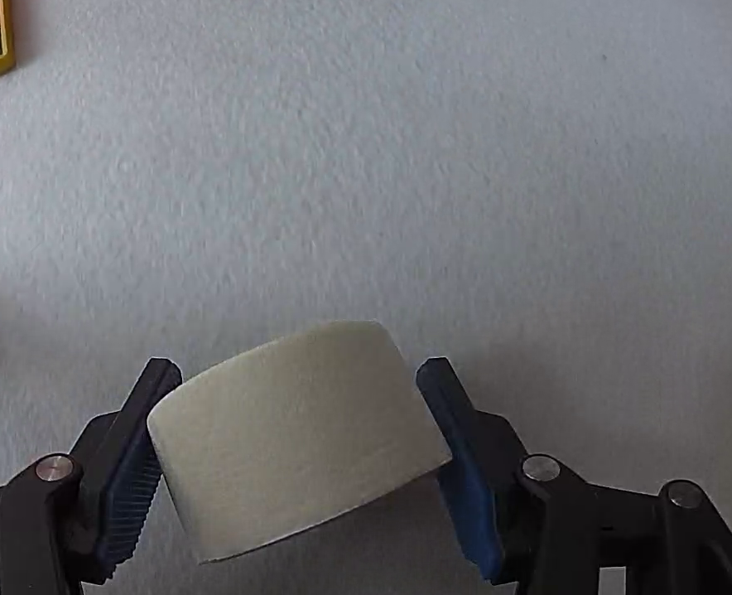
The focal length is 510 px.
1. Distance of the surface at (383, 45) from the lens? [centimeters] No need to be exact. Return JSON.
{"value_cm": 17}
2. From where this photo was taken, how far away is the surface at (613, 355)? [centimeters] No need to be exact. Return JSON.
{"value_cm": 14}
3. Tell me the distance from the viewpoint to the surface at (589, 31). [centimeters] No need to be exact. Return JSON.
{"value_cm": 18}
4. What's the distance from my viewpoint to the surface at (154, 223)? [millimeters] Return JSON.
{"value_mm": 142}
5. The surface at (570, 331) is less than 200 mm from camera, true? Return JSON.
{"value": true}
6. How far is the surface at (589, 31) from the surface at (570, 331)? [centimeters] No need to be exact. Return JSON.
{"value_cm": 13}
